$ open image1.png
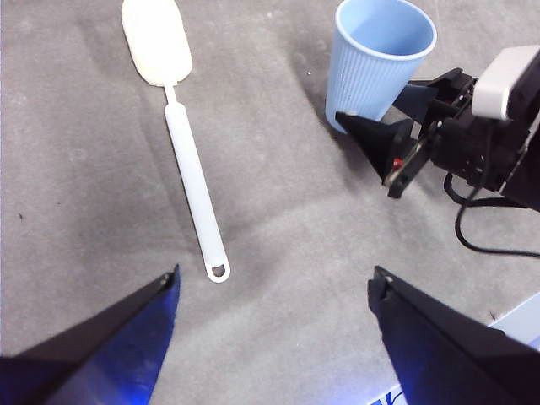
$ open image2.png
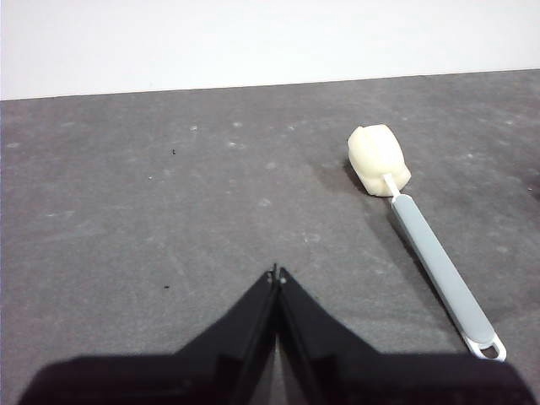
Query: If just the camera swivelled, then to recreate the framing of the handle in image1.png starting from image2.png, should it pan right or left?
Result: right
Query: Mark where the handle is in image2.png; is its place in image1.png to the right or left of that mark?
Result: left
